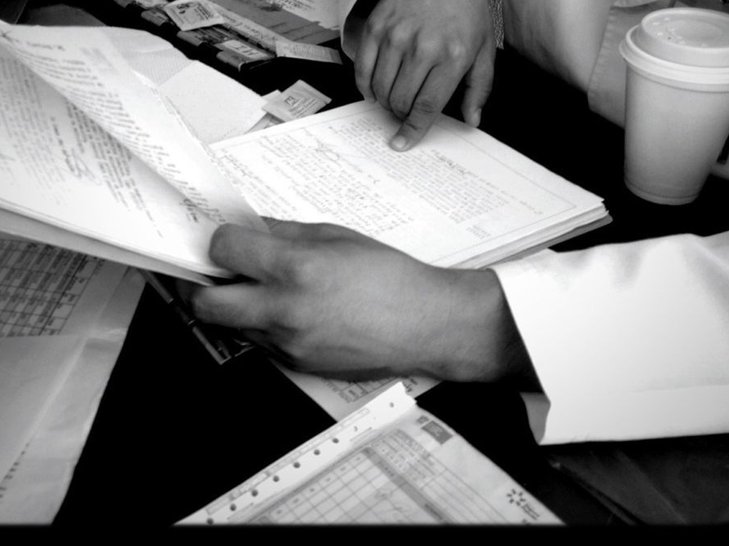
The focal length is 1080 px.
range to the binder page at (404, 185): 28 in
